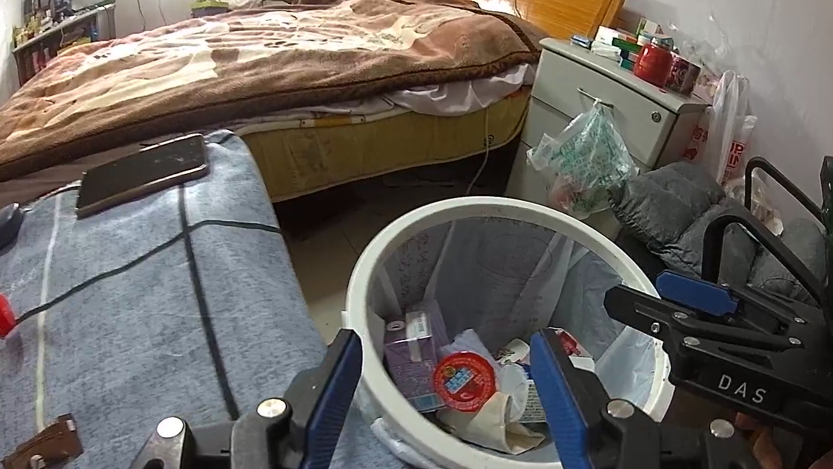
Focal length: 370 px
What width must the gripper clear to close on the red foil lid located at column 464, row 378 in cm? Answer in a sentence. Answer: The red foil lid located at column 464, row 378 has a width of 4.6 cm.
Can you see whether the nightstand located at column 656, row 122 or the red foil lid located at column 464, row 378 is farther from the camera? Answer in a sentence. Answer: Between the nightstand located at column 656, row 122 and the red foil lid located at column 464, row 378, the one lying at greater depth is the nightstand.
